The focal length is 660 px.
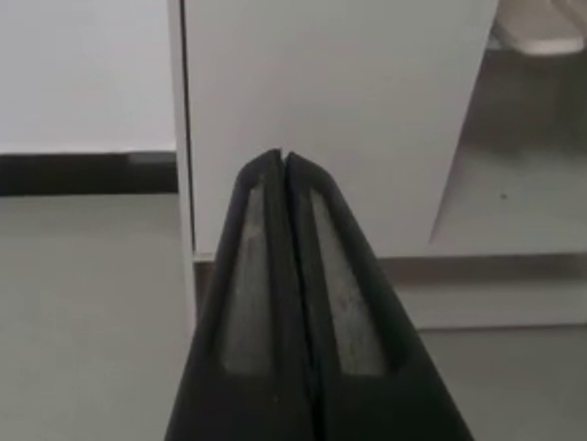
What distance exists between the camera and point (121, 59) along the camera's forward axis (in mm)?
759

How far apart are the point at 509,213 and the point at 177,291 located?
15.16 inches

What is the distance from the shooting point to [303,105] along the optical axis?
531mm

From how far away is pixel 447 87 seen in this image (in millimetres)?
544

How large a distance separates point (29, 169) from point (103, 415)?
0.35 metres

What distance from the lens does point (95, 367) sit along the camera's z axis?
70.5 cm

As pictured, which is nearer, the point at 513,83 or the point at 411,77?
the point at 411,77

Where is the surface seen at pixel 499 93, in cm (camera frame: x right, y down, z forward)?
(25.6, -16.0, 84.7)

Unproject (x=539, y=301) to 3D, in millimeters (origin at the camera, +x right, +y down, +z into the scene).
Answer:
(283, 94, 797)

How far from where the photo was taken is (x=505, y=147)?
80.9cm

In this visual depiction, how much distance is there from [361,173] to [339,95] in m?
0.09

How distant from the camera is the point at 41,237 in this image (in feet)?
2.68

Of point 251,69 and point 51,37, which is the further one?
point 51,37

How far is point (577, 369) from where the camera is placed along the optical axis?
30.00 inches

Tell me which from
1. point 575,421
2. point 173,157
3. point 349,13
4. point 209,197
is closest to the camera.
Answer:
point 349,13

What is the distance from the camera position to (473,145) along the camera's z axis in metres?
0.81

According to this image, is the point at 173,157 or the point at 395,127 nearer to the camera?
the point at 395,127

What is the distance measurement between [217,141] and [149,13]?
0.27 meters

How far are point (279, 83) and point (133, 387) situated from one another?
0.38 metres

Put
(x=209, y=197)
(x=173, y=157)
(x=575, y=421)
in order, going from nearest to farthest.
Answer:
(x=209, y=197) < (x=575, y=421) < (x=173, y=157)

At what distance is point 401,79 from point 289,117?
0.307 feet

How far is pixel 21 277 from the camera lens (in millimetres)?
776

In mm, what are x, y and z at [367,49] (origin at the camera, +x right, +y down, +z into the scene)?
(55, -131, 507)
